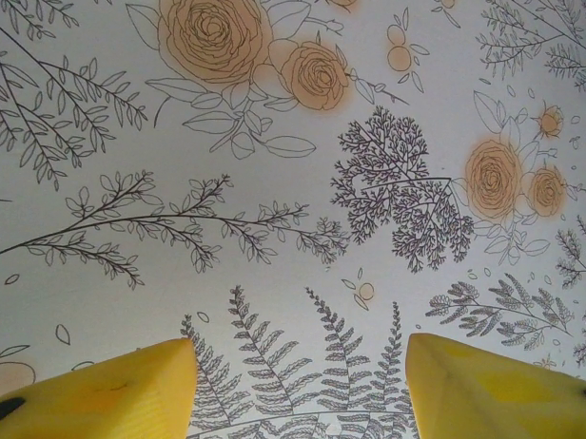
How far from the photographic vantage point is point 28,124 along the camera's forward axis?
110 millimetres

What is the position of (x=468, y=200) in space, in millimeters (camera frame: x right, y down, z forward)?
(85, -9, 179)

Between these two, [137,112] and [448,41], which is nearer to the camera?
[137,112]

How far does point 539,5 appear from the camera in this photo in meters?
0.20

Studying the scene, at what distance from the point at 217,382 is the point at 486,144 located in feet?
0.54

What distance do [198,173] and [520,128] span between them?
0.17m

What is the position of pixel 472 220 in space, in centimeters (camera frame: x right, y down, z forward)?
(8.8, 0.1, 18.0)

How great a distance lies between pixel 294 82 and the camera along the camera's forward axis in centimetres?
14.3

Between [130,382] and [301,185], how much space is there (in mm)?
93

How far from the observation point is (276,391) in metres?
0.14

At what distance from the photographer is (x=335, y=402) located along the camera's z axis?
152 millimetres

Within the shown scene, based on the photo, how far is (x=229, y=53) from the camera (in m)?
0.13

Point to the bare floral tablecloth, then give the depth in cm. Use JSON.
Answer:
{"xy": [301, 133], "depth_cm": 14.4}

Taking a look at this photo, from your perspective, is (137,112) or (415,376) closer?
(415,376)

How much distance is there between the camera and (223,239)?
0.13 m

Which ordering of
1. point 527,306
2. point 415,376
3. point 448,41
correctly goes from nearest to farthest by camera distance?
point 415,376, point 448,41, point 527,306

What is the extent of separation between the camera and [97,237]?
0.12 metres

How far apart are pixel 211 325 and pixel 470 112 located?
0.502ft
